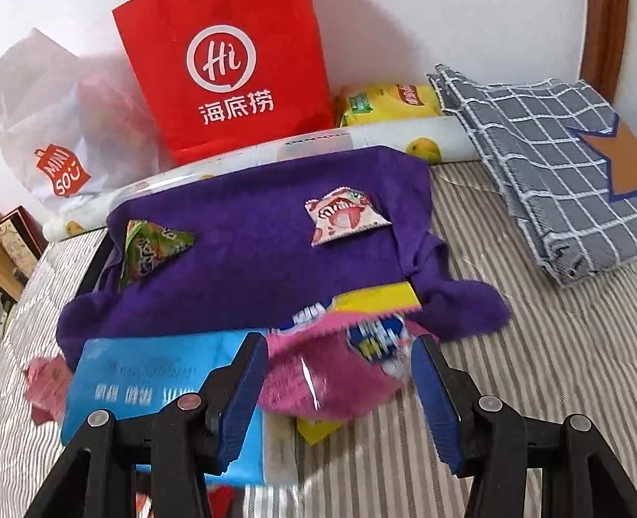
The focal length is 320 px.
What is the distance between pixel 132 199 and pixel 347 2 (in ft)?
1.254

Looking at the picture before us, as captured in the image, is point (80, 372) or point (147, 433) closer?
point (147, 433)

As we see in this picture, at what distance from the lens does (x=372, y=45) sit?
1.247ft

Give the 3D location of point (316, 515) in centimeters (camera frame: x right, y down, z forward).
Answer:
(-0.4, 14.9, 14.3)

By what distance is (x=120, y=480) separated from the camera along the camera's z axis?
51 mm

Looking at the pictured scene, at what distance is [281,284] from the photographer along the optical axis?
0.262m

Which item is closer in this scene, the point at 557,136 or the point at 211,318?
the point at 211,318

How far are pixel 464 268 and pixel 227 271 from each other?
0.205 meters

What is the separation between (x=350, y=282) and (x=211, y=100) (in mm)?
276

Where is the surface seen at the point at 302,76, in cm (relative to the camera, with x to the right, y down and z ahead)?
(-2.0, -20.2, 31.7)

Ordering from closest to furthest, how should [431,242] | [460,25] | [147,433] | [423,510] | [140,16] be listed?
[147,433], [423,510], [431,242], [140,16], [460,25]

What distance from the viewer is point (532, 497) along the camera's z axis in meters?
0.118

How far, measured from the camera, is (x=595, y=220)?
0.212 meters

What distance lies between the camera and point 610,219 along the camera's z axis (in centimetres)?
20.9

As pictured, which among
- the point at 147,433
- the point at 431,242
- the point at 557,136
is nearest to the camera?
the point at 147,433

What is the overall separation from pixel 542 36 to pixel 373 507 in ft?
2.036

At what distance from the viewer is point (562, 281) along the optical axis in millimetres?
194

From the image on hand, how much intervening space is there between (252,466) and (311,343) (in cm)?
6.6

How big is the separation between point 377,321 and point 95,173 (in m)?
0.427

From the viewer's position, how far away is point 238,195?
1.134ft

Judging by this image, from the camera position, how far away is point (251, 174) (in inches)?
13.31

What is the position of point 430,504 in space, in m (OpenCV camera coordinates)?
(0.061, 0.140, 0.135)

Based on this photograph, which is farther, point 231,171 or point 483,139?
point 231,171
